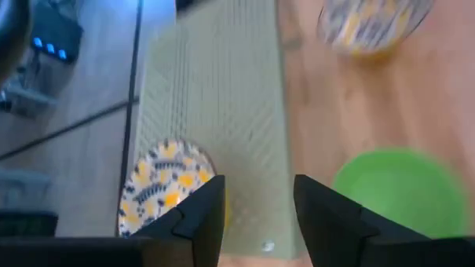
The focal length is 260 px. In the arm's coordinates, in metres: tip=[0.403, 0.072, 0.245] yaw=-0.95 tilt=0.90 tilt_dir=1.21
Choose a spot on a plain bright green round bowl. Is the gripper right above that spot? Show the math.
Plain bright green round bowl: at (392, 180)
Spot straight below the gripper: (368, 221)
Gap right in the picture ≈ 0.034 m
Gap up in the picture ≈ 0.044 m
Picture right, in the arm's axes = (cos(yaw), sin(yaw)) = (cos(-0.95), sin(-0.95)) = (0.582, -0.813)
Picture up, in the arm's axes = (-sin(yaw), cos(yaw)) = (0.813, 0.582)
Move = gap right · picture right + gap up · picture up = 0.034 · (0.582, -0.813) + 0.044 · (0.813, 0.582) = (0.056, -0.002) m
New position = tip + move = (0.403, 0.072) + (0.056, -0.002) = (0.459, 0.070) m
Length of the move = √(0.056² + (-0.002)²) = 0.056 m
Lined up (within 0.02 m)? 0.056 ≥ 0.02, so no
